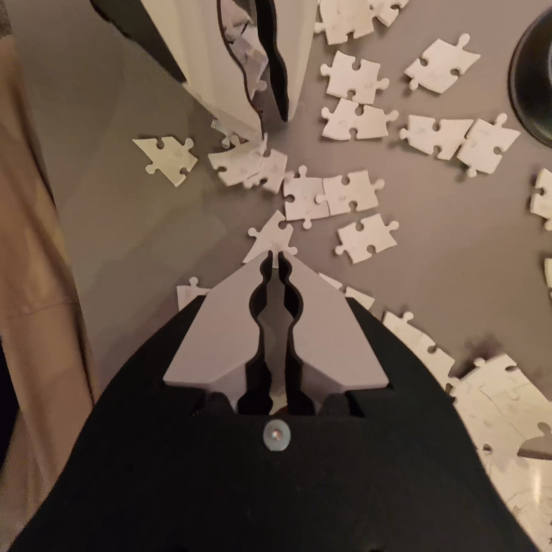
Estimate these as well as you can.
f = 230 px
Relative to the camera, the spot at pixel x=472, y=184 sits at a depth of 14.6 centimeters.
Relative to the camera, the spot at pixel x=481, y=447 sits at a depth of 15.3 centimeters.
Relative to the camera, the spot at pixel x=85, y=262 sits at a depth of 16.4 centimeters.
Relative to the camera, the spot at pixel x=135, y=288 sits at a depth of 16.3 centimeters.
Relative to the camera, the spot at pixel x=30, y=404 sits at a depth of 17.5 centimeters.
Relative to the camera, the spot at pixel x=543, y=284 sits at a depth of 14.7 centimeters.
